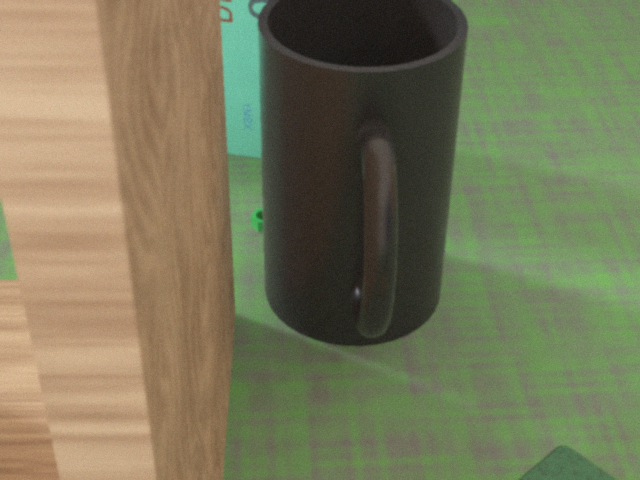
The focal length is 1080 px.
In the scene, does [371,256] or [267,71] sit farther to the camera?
[267,71]

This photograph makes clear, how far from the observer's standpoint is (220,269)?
325 mm

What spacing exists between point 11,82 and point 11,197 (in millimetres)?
18

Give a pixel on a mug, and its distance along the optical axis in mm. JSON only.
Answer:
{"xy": [327, 163], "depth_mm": 337}

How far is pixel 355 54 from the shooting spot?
383mm

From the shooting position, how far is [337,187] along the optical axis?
0.34 metres

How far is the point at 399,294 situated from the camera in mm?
373

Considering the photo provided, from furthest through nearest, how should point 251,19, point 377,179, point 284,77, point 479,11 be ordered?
point 479,11 → point 251,19 → point 284,77 → point 377,179

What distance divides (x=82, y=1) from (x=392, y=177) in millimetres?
185

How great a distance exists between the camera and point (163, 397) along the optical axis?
0.20 metres

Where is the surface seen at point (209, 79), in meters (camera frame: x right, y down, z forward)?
(-0.029, -0.042, 0.286)

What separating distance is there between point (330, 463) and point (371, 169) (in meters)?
0.10

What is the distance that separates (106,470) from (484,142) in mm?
336

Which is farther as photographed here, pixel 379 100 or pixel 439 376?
pixel 439 376

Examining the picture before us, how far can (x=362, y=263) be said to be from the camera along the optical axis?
36.0cm

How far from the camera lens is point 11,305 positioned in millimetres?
374

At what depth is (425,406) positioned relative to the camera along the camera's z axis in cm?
36.1

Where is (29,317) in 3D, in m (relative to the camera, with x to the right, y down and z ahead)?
(-0.044, 0.012, 0.162)
